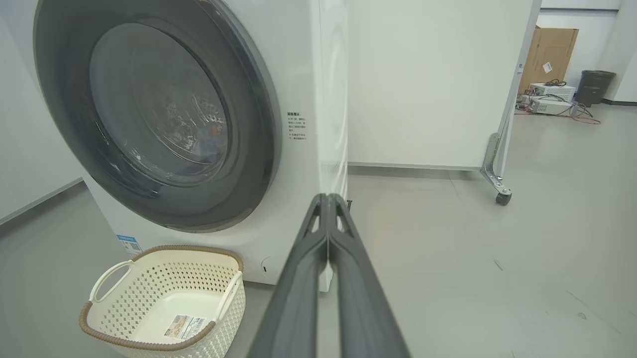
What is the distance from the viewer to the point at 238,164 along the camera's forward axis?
16.62 inches

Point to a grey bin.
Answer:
(594, 84)

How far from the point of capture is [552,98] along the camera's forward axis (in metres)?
2.26

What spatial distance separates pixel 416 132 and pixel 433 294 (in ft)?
2.15

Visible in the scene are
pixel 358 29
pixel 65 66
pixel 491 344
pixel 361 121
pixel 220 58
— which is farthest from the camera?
pixel 361 121

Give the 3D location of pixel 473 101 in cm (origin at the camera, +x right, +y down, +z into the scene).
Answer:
(58.5, -36.9, 89.6)

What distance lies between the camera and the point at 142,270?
0.57 meters

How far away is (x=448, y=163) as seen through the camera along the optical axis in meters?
1.04

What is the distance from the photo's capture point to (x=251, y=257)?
57.6 cm

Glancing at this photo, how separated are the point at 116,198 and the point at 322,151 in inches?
18.86

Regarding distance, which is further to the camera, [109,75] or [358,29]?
[358,29]

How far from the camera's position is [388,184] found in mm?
1124

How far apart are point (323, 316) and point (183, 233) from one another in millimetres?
383

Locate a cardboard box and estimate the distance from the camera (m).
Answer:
(550, 50), 2.415 m

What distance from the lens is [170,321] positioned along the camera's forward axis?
0.57m

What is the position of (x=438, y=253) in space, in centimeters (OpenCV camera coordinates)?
(36.3, 16.7, 72.8)

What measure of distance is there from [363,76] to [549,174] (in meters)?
1.01

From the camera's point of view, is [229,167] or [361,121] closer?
[229,167]

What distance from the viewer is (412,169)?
1244mm
